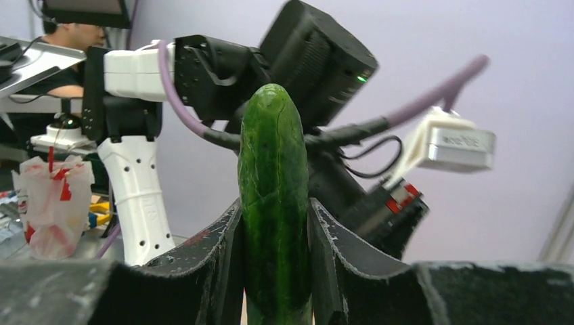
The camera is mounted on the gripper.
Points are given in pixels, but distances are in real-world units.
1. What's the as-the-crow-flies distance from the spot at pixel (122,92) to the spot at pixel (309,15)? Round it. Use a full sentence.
In the real scene, the spot at pixel (122,92) and the spot at pixel (309,15) are separated by 29cm, point to point.
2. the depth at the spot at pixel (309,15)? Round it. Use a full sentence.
The spot at pixel (309,15) appears at a camera distance of 17cm.
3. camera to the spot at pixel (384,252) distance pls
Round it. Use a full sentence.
The range from the camera to the spot at pixel (384,252) is 19cm.
